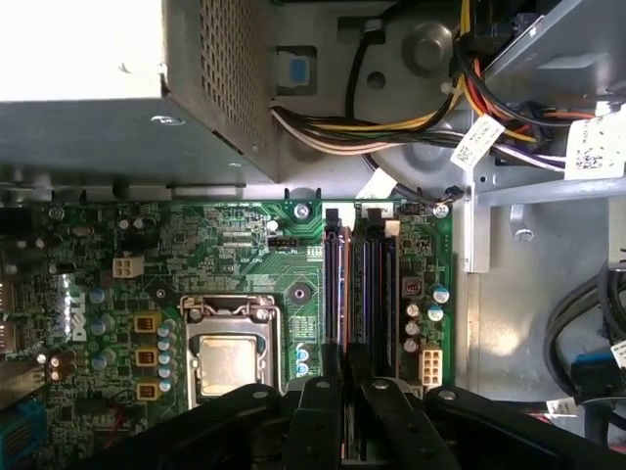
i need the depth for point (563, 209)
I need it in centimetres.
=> 21.6 cm.
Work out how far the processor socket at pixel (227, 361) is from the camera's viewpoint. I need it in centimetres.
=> 20.3 cm.
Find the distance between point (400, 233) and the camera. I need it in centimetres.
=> 20.3 cm.
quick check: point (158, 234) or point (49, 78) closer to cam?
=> Point (49, 78).
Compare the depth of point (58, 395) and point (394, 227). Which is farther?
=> Point (58, 395).
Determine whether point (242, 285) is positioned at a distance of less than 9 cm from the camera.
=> No.
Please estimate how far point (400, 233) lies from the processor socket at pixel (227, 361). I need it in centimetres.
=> 11.3 cm.
